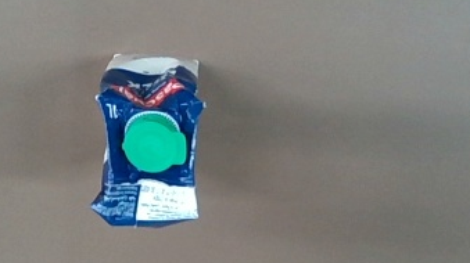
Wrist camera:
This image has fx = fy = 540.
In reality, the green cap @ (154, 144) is 3cm wide.
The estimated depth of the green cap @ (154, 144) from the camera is 29cm.
